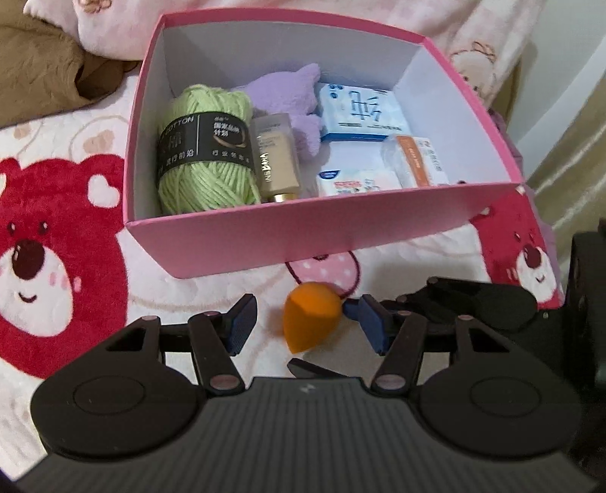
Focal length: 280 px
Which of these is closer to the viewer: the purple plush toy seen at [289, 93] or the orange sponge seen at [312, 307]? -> orange sponge
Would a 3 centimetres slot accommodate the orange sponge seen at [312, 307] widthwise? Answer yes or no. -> No
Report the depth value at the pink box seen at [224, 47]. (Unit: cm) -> 22
